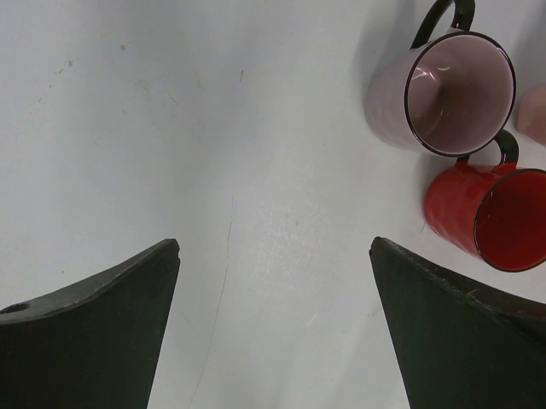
Would a rightward sideways sweep of the gripper, in the camera's view, be the direction that could clip the black handle at 505,140?
yes
To crop the black handle at 505,140 out of the photo while keeping the red mug at 510,219, which edge should you trim from: bottom or top?
top
In an unaltered print of this photo, which half, right or left, should you tell a friend to check for the black handle at 505,140?
right
If the screen darkens row by row starting at the top, which of the black handle at 505,140 or the red mug at 510,219 goes dark first?
the black handle
